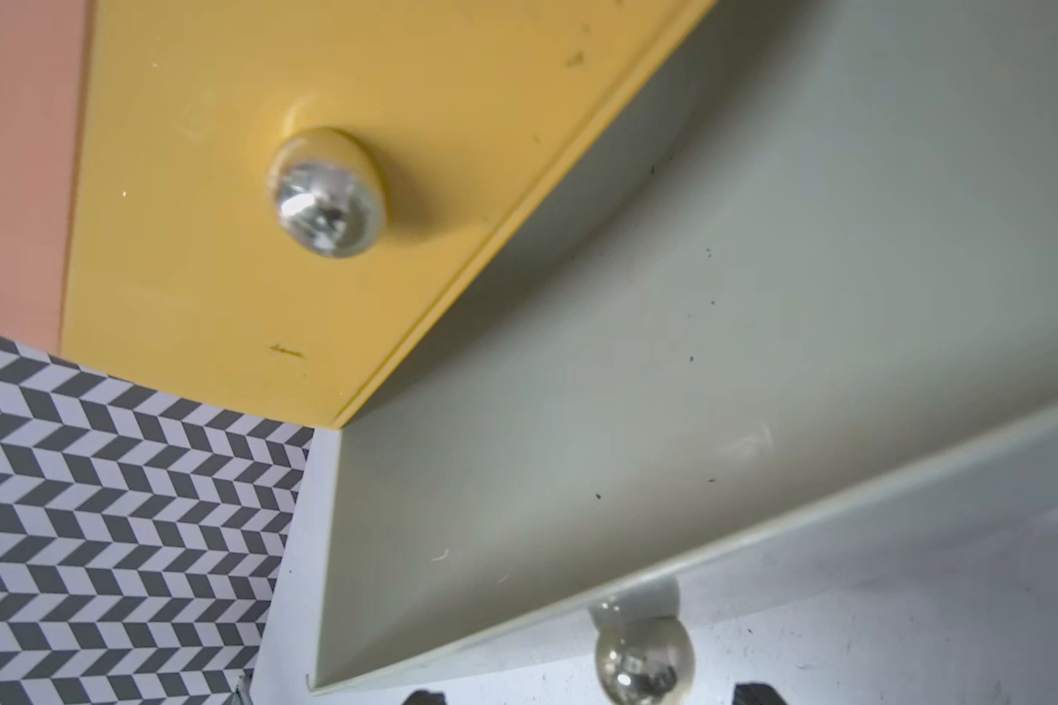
**Question:** To grasp the drawer knob at (323,179), what opening width is needed?
(a) 9.8 cm
(b) 3.1 cm
(c) 5.5 cm
(d) 1.8 cm
**Answer:** d

**Question:** Using depth, how far is the yellow drawer at (474,69) from the drawer knob at (323,179)?
(a) 4.5 cm
(b) 2.9 cm
**Answer:** b

